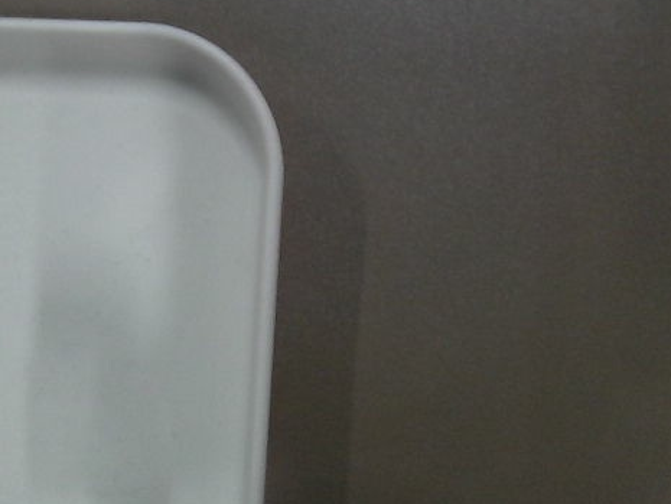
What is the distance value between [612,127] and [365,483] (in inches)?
4.10

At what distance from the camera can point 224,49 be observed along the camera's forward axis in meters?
0.165

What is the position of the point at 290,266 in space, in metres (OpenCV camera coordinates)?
(-0.011, 0.004, 0.165)

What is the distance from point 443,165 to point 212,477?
95 millimetres

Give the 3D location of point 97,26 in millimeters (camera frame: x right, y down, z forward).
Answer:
(-56, -53, 155)

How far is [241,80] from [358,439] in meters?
0.091

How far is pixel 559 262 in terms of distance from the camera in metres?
0.164

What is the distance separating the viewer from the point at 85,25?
155 millimetres

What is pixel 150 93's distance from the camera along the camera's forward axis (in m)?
0.161

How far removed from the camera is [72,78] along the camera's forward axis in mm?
161

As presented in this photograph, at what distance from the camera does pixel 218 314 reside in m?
0.163

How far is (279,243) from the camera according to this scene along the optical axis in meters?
0.165

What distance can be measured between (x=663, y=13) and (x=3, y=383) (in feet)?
0.604

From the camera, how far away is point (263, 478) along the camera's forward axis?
164 millimetres

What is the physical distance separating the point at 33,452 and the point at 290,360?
69mm

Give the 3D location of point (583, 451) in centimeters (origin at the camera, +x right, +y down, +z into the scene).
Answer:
(5.9, 4.8, 16.4)

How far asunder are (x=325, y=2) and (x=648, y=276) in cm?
10.2

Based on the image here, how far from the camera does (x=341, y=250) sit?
0.165 meters
